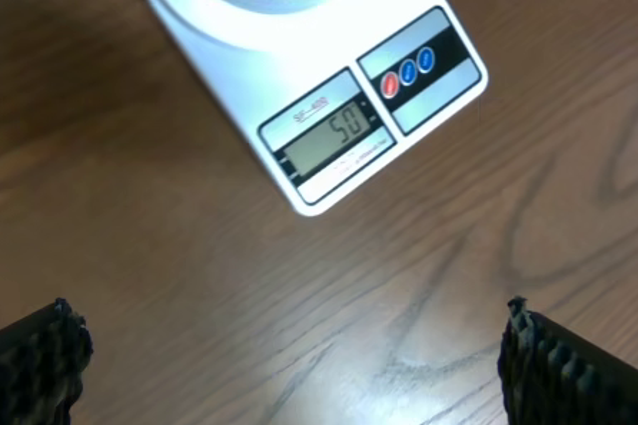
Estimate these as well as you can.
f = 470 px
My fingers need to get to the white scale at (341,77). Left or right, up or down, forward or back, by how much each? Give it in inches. Right: 1.0 inches, up: 0.1 inches and forward: 7.8 inches.
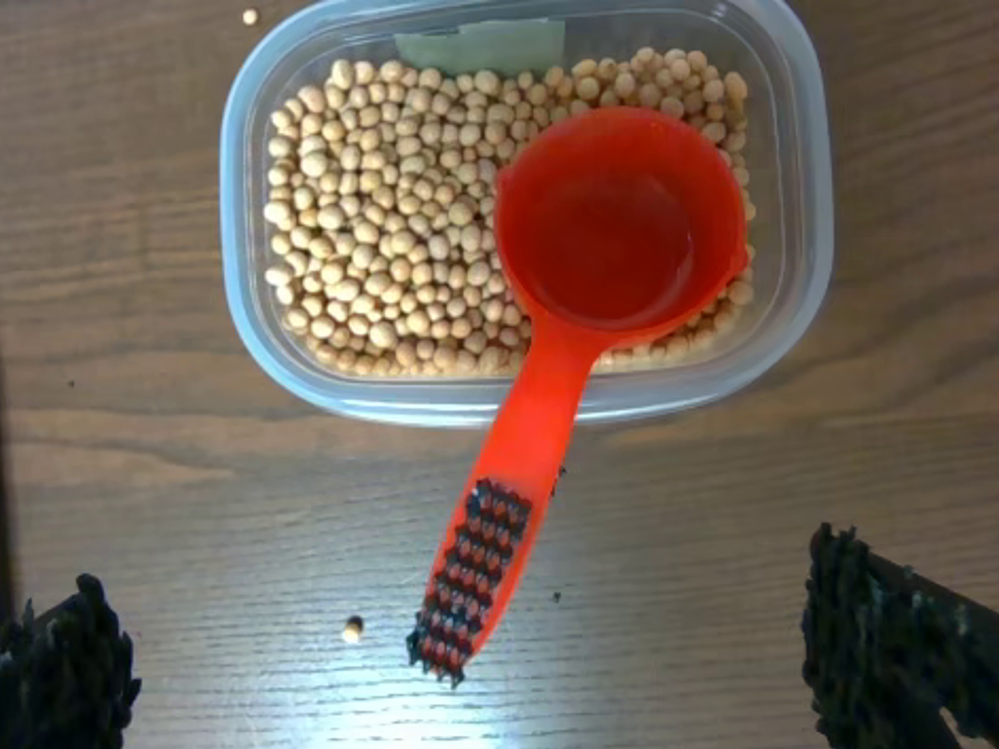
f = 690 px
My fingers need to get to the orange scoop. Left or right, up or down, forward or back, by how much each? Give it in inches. Right: 1.9 inches, up: 1.3 inches and forward: 4.7 inches.
